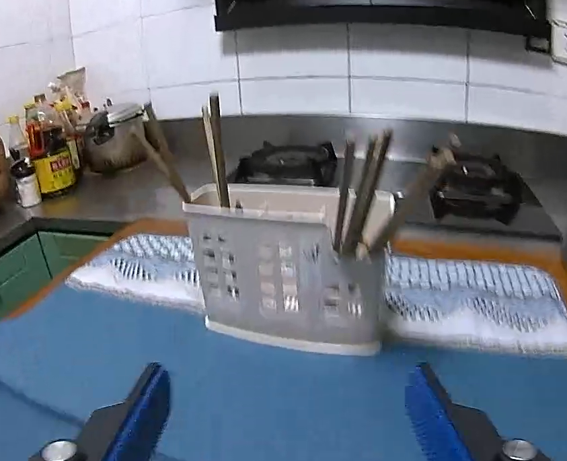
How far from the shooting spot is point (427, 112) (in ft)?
3.51

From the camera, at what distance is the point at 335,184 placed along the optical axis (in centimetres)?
94.0

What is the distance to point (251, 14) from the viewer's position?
1037 mm

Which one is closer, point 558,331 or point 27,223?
point 558,331

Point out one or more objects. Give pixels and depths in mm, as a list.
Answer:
- blue cloth [287,445]: 295 mm
- white slotted utensil holder [287,291]: 384 mm

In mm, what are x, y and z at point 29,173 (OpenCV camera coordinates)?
(-694, -168, 979)

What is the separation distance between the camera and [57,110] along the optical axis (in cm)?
104.2

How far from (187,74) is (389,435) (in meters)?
1.20

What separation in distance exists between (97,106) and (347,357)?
1.35m

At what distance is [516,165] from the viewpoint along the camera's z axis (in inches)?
40.23

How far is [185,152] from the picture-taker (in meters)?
1.31

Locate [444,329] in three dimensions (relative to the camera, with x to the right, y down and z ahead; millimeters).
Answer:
(172, 104, 410)

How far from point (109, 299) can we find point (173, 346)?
5.84 inches

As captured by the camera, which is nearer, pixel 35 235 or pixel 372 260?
pixel 372 260

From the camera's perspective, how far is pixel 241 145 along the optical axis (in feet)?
4.08

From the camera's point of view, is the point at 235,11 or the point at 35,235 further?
the point at 235,11

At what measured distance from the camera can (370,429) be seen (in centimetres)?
30.4

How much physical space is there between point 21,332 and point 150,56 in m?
1.06
